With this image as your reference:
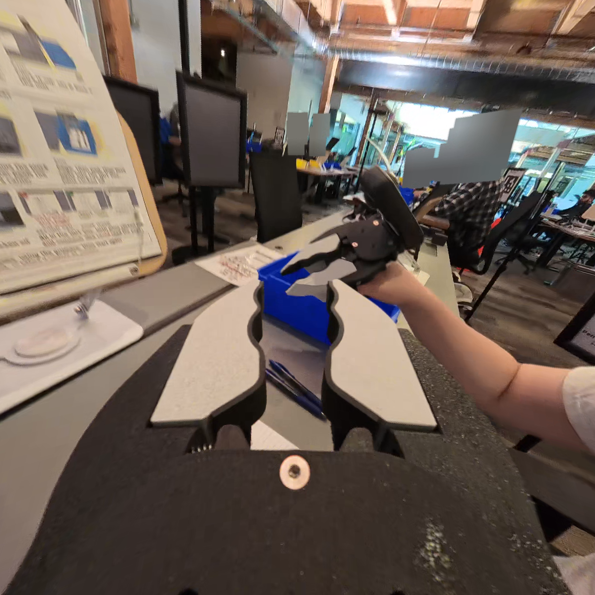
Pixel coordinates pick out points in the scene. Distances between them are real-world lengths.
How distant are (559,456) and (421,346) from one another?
6.207ft

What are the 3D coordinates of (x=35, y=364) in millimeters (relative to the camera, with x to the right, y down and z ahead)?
(-373, 96, 355)

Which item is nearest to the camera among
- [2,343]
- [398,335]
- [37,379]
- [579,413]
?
[398,335]

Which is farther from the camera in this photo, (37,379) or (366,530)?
(37,379)

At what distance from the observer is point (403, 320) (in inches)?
26.19

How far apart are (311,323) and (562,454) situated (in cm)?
168.3

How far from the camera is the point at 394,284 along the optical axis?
33.1cm

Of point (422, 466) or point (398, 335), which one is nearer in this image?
point (422, 466)

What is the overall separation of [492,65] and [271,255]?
589.3 centimetres

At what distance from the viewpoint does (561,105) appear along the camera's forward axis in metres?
4.18

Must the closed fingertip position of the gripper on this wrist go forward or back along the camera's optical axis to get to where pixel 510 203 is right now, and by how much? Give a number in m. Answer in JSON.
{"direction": "forward", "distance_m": 3.543}

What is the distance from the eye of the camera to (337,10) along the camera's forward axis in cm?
444.8

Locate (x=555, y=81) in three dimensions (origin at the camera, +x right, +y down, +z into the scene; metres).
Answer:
(4.220, -3.531, 4.084)

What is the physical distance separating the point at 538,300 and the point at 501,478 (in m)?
4.03

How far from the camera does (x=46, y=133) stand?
284 millimetres

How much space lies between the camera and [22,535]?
22.1 centimetres

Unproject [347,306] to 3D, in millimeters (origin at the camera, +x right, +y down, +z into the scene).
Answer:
(21, 4, 106)

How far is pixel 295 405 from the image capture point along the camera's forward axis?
1.260 ft

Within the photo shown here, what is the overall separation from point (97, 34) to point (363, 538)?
518.2 centimetres

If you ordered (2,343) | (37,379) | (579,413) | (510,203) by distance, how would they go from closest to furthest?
(579,413), (37,379), (2,343), (510,203)

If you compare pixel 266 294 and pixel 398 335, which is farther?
pixel 266 294

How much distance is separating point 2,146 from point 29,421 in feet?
1.00

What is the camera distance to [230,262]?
0.75m

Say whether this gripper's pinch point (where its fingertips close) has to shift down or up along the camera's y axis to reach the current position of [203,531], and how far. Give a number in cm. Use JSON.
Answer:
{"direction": "down", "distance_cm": 4.7}

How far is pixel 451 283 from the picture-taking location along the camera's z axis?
1.05m

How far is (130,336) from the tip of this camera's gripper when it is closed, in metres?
0.41

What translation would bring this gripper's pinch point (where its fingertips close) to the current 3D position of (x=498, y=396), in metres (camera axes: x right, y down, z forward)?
(0.318, 0.164, 0.249)
